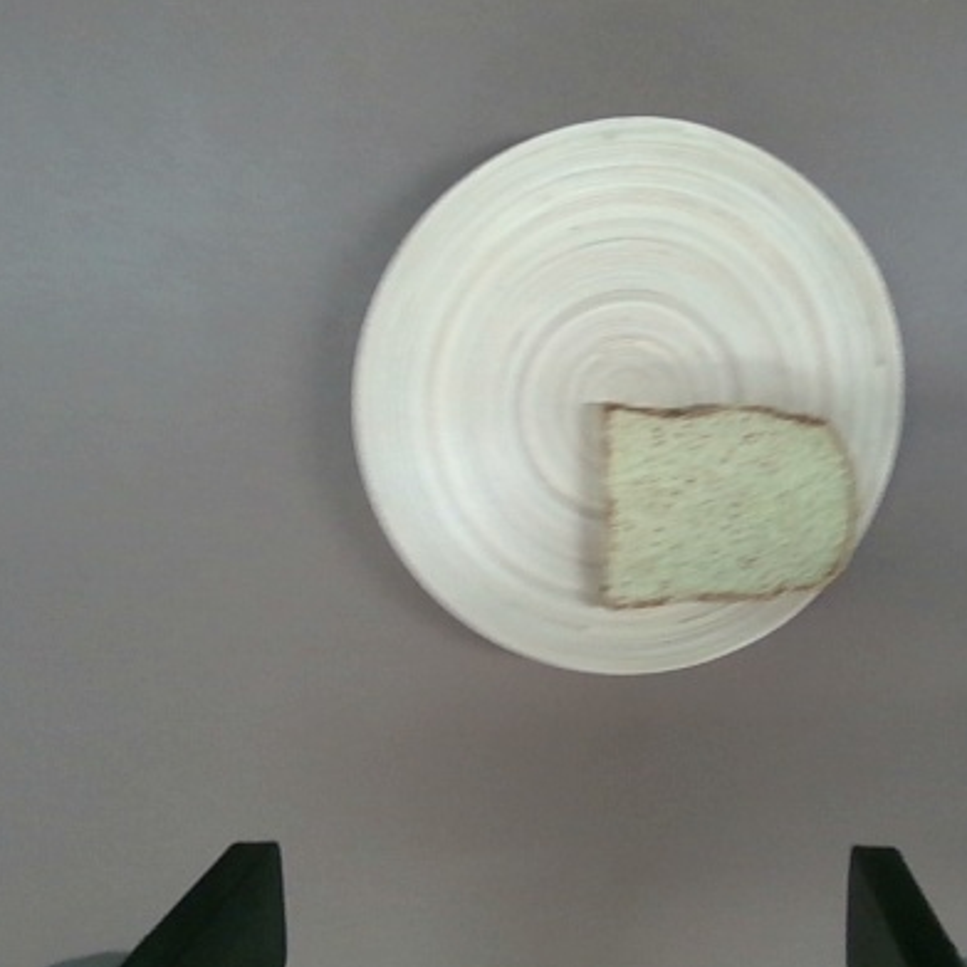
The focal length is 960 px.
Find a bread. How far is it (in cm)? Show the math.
Position in the image: (730, 498)
Endpoints: (606, 505), (853, 509)
Apparent size = sqrt((853 - 606)^2 + (509 - 505)^2) = 247 px
Physical size ≈ 14.0 cm
Distance from the camera = focal length * physical size / apparent size = 960 * 14.0 / 247 = 54.4 cm
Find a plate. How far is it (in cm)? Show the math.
Position in the image: (626, 258)
Endpoints: (460, 620), (793, 171)
Apparent size = sqrt((793 - 460)^2 + (620 - 171)^2) = 559 px
Physical size ≈ 30.6 cm
Distance from the camera = focal length * physical size / apparent size = 960 * 30.6 / 559 = 52.6 cm
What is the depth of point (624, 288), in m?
0.53
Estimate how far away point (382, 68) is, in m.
0.50
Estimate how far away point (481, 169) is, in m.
0.48
